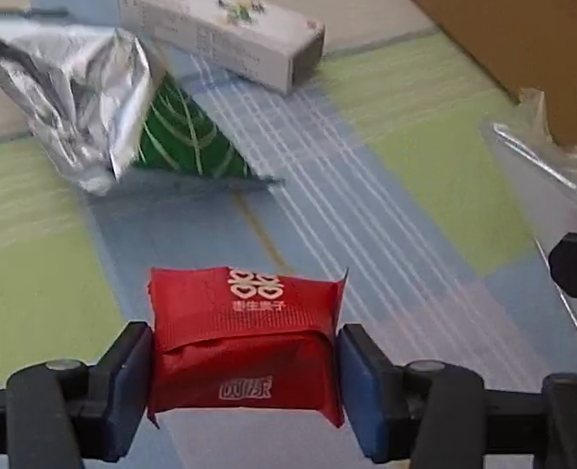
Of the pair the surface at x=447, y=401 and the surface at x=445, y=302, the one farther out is the surface at x=445, y=302.
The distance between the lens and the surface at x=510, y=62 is 35.1 cm.
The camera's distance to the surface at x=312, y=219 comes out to 29.4 cm.
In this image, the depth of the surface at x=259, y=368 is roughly 14.5 cm.
